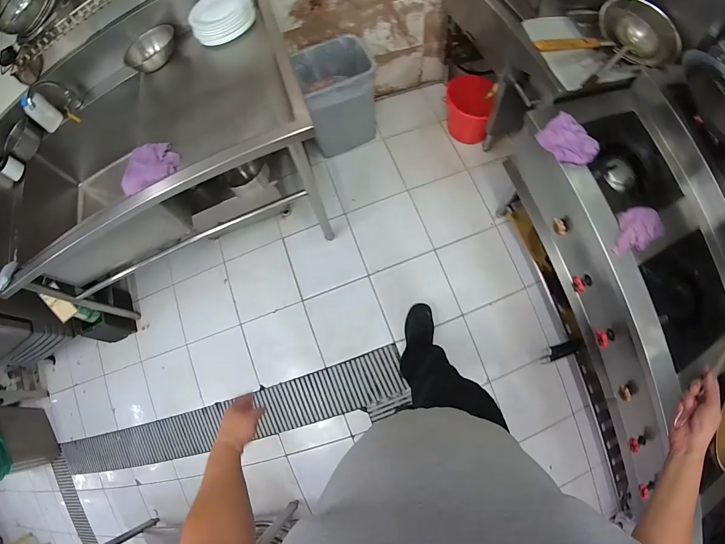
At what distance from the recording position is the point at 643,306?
2.335 feet

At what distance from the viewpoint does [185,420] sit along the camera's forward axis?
5.325ft

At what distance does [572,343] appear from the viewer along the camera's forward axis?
4.068 feet

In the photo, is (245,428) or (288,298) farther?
(288,298)

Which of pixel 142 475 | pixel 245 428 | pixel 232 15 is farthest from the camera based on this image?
pixel 142 475

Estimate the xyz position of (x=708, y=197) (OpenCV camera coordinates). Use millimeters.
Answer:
(1006, -214, 707)

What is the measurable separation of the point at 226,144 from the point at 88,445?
6.709 ft

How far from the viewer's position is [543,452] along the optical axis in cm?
140.6

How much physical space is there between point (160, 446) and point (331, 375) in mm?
1103

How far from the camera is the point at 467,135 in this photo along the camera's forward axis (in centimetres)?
170.2

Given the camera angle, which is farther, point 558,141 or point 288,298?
point 288,298

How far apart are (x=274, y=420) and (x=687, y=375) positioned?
5.187 ft

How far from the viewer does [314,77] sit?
4.574ft

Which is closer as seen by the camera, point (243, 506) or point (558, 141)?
point (243, 506)

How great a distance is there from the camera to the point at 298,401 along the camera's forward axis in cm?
156.0

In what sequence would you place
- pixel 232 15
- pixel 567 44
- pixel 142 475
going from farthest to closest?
pixel 142 475 → pixel 232 15 → pixel 567 44

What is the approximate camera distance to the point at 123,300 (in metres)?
1.707

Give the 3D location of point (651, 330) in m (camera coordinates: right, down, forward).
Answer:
(0.699, 0.148, 0.690)

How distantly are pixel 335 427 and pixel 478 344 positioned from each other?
0.709m

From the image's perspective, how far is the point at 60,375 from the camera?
1.697 m

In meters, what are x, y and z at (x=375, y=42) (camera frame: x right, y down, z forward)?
(0.043, -1.013, 1.413)

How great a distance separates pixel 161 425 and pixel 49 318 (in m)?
0.790

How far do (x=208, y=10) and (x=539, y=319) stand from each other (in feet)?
5.655
